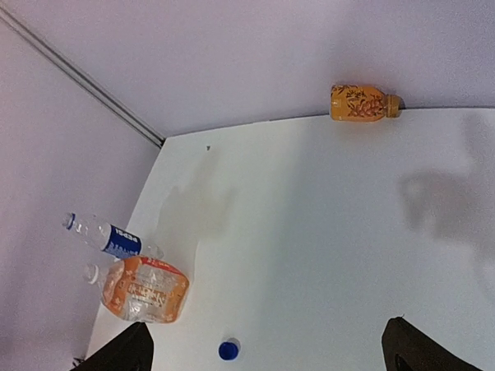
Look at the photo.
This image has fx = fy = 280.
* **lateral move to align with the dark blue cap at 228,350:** 2.2 in left
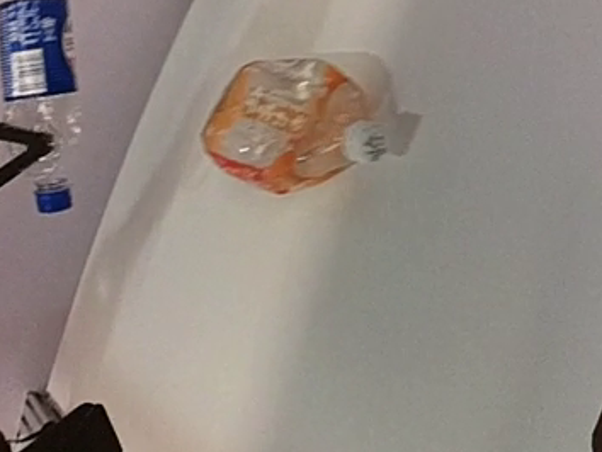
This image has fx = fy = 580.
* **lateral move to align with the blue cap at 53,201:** 9.6 in left
